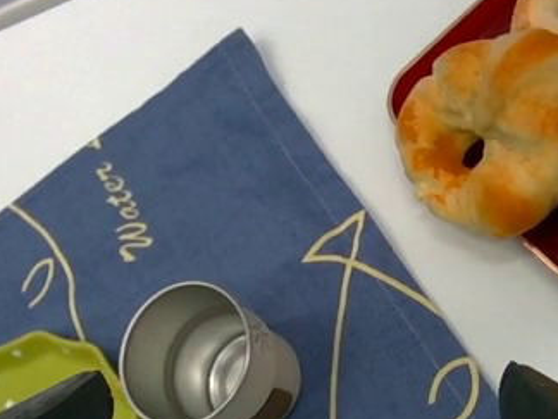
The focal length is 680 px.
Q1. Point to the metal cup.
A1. 204,361

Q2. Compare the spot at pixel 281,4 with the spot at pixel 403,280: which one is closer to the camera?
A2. The spot at pixel 403,280

